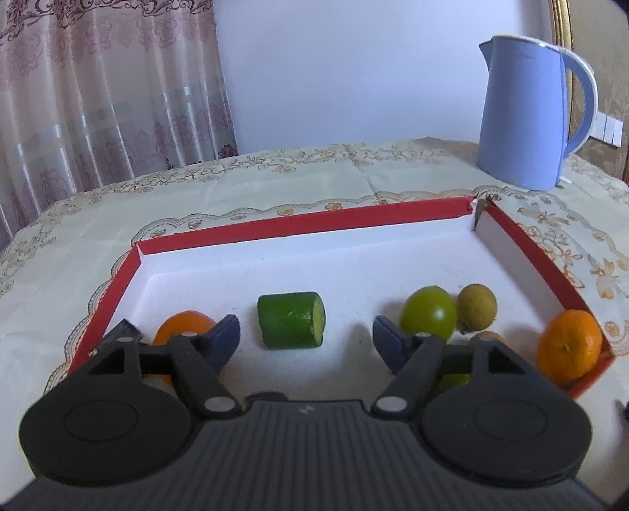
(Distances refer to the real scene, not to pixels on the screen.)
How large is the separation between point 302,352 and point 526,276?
0.574 ft

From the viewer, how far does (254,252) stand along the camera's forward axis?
23.5 centimetres

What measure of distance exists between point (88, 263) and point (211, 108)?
1.024m

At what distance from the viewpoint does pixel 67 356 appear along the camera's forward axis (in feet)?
0.532

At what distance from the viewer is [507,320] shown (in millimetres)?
162

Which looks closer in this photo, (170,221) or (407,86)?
(170,221)

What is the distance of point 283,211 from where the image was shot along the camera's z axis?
1.038ft

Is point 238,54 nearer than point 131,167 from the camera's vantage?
No

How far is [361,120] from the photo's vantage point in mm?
976

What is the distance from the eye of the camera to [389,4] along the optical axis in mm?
682

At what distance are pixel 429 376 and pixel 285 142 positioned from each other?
1.151 metres

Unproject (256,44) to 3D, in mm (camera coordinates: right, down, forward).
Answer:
(-194, -783, 908)

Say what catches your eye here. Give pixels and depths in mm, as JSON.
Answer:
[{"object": "cucumber", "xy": [292, 319], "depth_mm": 151}]

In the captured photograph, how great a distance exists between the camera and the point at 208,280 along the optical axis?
8.80 inches

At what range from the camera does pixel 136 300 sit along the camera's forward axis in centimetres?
20.6

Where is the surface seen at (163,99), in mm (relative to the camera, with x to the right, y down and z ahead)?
(-521, -541, 868)

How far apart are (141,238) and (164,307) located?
143 millimetres

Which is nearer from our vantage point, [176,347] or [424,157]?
[176,347]
